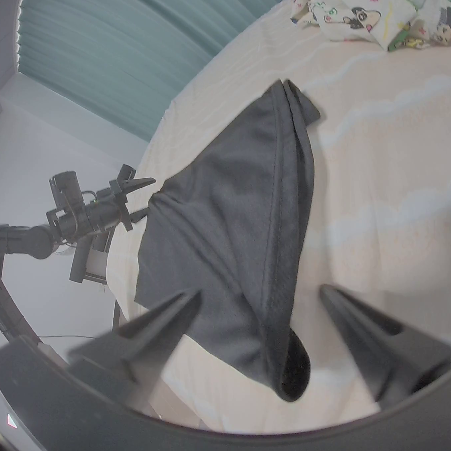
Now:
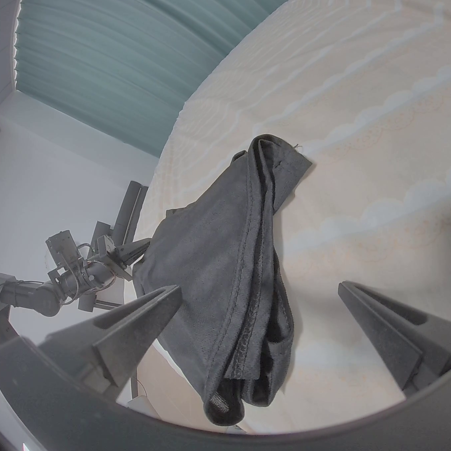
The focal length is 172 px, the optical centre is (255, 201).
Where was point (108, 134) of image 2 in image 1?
[103, 117]
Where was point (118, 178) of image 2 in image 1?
[110, 160]
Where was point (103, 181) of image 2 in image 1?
[97, 162]
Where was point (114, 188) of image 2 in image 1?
[106, 169]
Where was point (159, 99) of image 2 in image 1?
[151, 90]
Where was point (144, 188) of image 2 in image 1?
[134, 171]
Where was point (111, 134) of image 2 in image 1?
[106, 118]
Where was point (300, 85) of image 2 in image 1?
[185, 163]
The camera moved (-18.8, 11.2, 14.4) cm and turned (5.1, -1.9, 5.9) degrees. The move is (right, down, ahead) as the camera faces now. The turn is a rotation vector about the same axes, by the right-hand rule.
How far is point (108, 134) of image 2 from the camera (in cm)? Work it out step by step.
Match in image 1: (103, 117)
Lens distortion: too large to triangulate
Depth by eye: about 174.1 cm
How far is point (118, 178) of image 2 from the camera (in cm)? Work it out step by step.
Match in image 1: (110, 160)
Lens distortion: too large to triangulate
Depth by eye: about 181.3 cm
